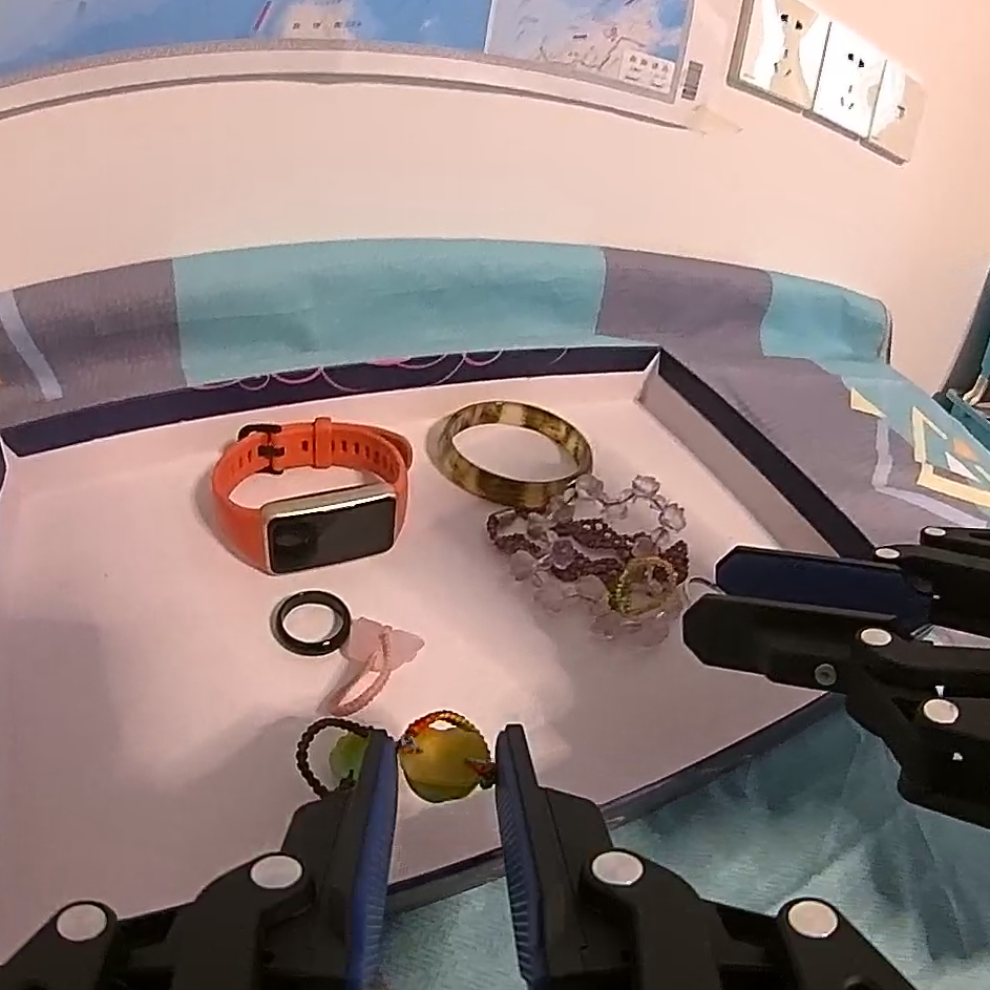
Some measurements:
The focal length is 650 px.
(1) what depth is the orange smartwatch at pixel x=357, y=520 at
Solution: Around 19.7 cm.
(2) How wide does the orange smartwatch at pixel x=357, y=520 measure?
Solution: I'd put it at 6.2 cm.
